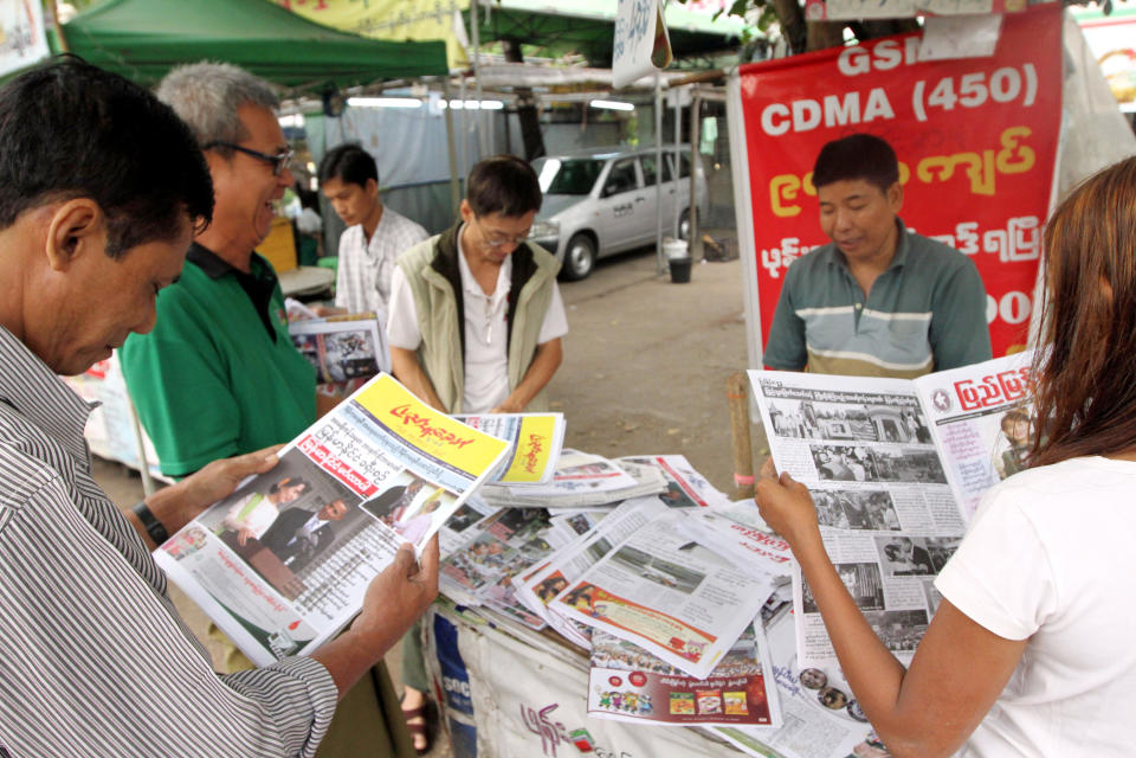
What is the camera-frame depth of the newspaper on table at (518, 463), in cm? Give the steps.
Edges: (454, 417), (563, 414)
Physical span across the line of sight ≈ 26.8 cm
Span in the image = √((563 − 454)² + (417 − 414)²) = 109 px
Focal length ≈ 670 px
Distance from the camera = focal length × physical span ÷ span in the image = 670 × 26.8 ÷ 109 = 164.7 cm
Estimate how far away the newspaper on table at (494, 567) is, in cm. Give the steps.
Edges: (526, 507), (526, 626)
Physical span across the line of sight ≈ 26.1 cm
Span in the image = 626 − 507 = 119 px
Distance from the camera = focal length × physical span ÷ span in the image = 670 × 26.1 ÷ 119 = 146.9 cm
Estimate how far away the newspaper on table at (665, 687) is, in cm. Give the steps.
Edges: (589, 671), (771, 671)
Physical span across the line of sight ≈ 29.7 cm
Span in the image = 771 − 589 = 182 px
Distance from the camera = focal length × physical span ÷ span in the image = 670 × 29.7 ÷ 182 = 109.3 cm
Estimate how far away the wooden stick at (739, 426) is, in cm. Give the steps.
Edges: (735, 372), (747, 497)
Physical span across the line of sight ≈ 29.1 cm
Span in the image = √((747 − 735)² + (497 − 372)²) = 126 px
Distance from the camera = focal length × physical span ÷ span in the image = 670 × 29.1 ÷ 126 = 154.7 cm
